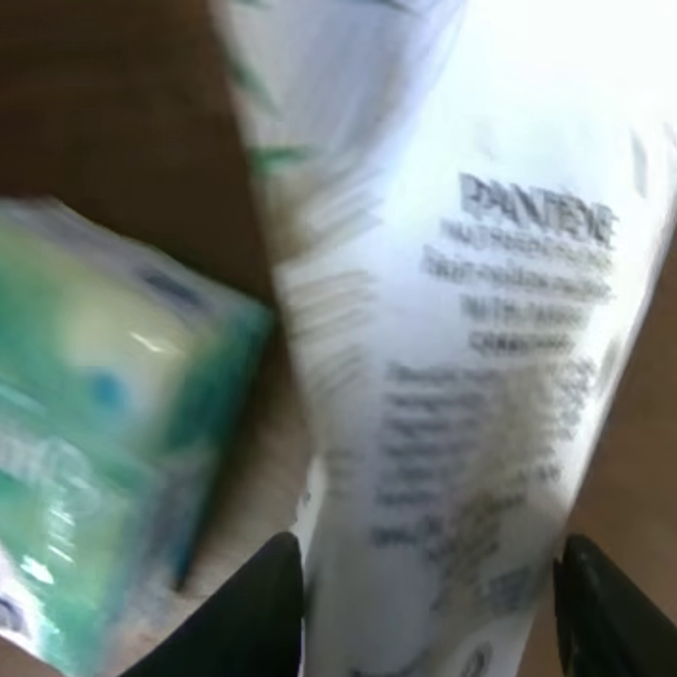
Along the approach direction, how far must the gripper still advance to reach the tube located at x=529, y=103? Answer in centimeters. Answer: I'd say 2.3 centimeters.
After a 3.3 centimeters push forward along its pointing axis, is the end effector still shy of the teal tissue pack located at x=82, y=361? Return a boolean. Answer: false
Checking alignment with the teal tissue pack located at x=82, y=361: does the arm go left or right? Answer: Left, that's it.
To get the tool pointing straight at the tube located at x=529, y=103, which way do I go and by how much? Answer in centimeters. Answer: You'd go 1.5 centimeters to the right and 6.5 centimeters up.
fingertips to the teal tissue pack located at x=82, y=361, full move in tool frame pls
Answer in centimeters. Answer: The TCP reaches the teal tissue pack located at x=82, y=361 after a tool-frame translation of 5.5 centimeters to the left, 2.7 centimeters up and 1.7 centimeters forward.
